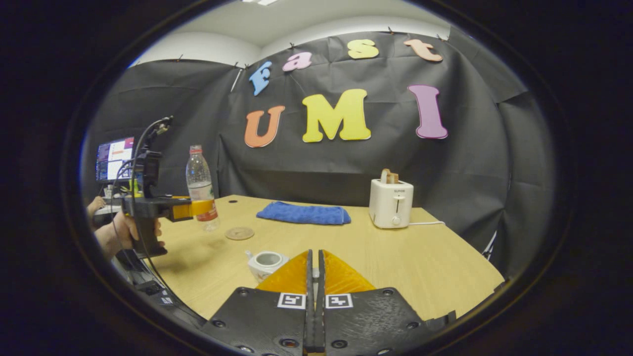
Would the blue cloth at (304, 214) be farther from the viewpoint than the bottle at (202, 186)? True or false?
true
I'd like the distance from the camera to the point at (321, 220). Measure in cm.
about 54 cm
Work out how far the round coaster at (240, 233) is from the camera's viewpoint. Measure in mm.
about 417 mm
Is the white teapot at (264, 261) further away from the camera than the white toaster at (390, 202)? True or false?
false
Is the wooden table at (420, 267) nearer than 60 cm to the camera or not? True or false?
true
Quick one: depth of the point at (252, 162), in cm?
about 90 cm
